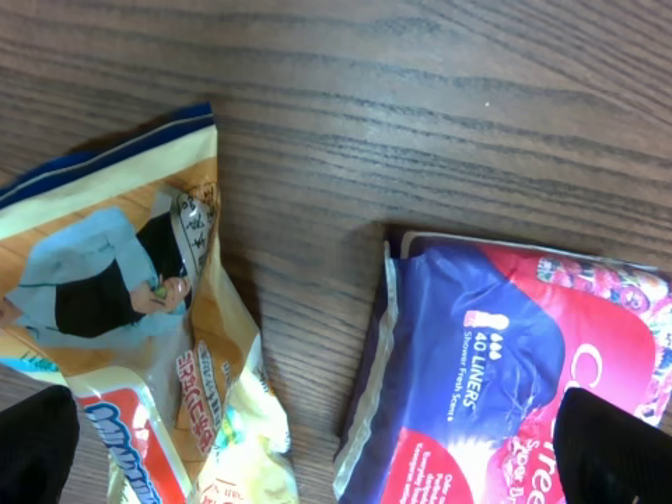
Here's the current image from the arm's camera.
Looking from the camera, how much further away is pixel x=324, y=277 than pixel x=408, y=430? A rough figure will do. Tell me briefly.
Roughly 40 millimeters farther from the camera.

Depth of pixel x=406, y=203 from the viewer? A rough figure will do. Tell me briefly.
Somewhere near 212 millimeters.

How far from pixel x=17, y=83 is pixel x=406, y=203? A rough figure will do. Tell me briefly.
Somewhere around 172 millimeters.

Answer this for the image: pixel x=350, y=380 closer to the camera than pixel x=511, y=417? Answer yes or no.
No

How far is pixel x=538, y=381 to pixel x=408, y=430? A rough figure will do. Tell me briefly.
Looks like 53 millimeters.

